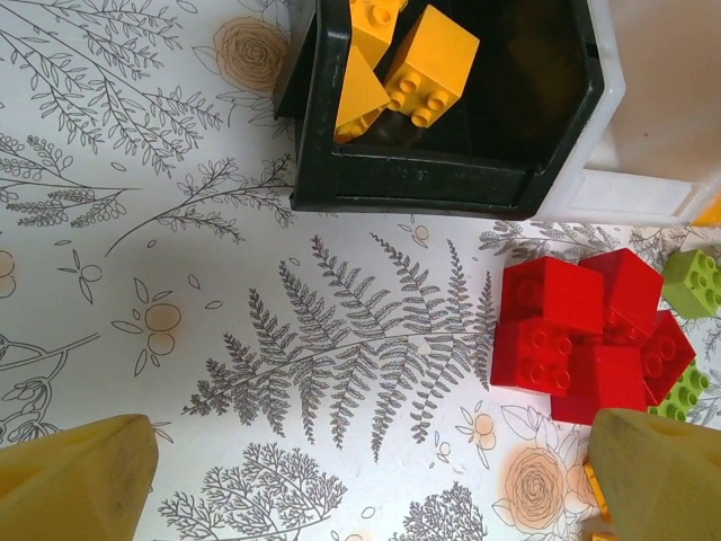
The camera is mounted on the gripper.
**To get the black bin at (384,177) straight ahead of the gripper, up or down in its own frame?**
up

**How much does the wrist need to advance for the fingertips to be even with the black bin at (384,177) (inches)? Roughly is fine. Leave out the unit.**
4

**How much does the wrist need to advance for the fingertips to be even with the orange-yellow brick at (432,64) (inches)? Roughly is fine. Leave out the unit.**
6

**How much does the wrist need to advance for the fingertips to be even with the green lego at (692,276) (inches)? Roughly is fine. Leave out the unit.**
7

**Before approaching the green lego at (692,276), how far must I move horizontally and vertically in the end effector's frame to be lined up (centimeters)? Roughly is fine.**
right 20, then down 5

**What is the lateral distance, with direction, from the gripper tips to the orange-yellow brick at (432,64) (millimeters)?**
right 29

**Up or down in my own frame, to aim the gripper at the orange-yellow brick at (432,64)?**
up

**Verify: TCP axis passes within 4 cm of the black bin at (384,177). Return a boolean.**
true

